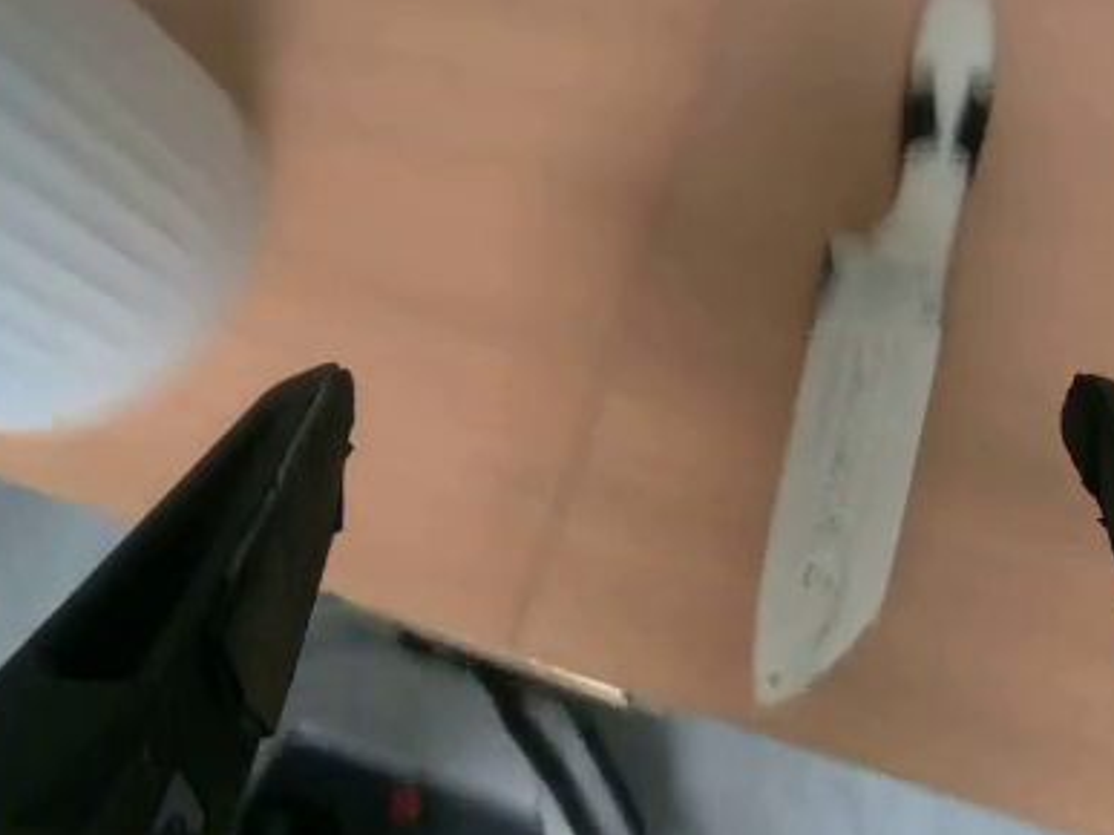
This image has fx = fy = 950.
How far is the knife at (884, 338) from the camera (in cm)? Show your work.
True span: about 4.5 cm
Edges: (812, 324), (938, 350)
Span in pixels = sqrt((938 - 812)^2 + (350 - 324)^2) = 129 px
Depth = focal length * true span / span in pixels = 950 * 4.5 / 129 = 33.1 cm
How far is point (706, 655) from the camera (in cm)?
32.0
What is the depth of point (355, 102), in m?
0.39
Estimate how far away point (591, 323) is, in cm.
35.6
